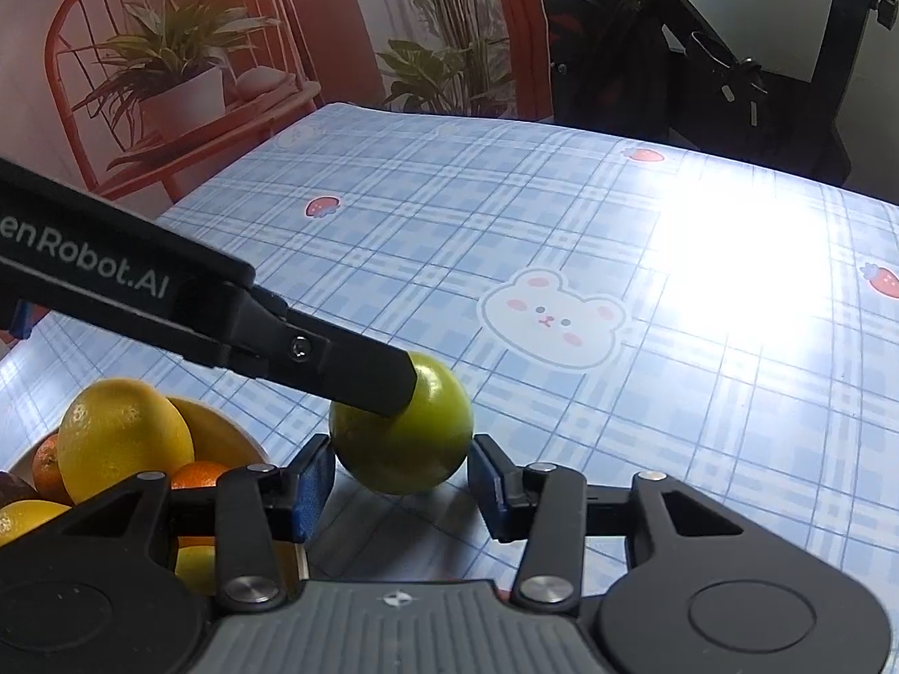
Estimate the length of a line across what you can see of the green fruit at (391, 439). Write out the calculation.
Real size ≈ 3.9 cm
Opposite edges: (347, 469), (465, 391)
Apparent size = √((465 − 347)² + (469 − 391)²) = 141 px
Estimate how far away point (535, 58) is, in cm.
93.0
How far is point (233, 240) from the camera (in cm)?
34.2
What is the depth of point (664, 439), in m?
0.16
